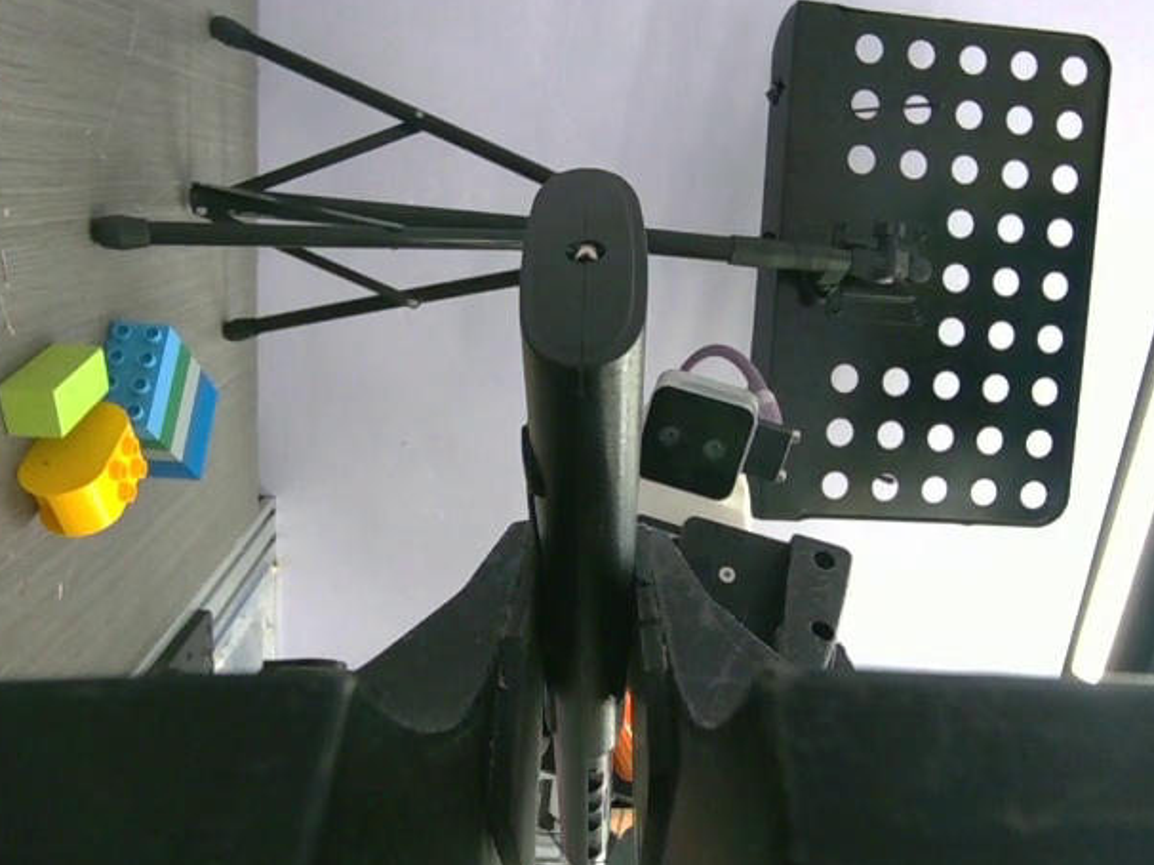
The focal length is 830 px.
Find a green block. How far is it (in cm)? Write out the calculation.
Position in the image: (54, 389)
Endpoints: (8, 428), (101, 355)
Apparent size = √((101 - 8)² + (428 - 355)²) = 118 px
Real size ≈ 5.3 cm
Distance = focal length × real size / apparent size = 830 × 5.3 / 118 = 37.3 cm
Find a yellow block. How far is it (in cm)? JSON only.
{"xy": [82, 469], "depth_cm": 38.8}
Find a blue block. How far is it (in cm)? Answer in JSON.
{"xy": [183, 469], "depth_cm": 51.9}
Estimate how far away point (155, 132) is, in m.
0.507
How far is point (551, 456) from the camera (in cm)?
9.6
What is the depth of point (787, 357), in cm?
65.0
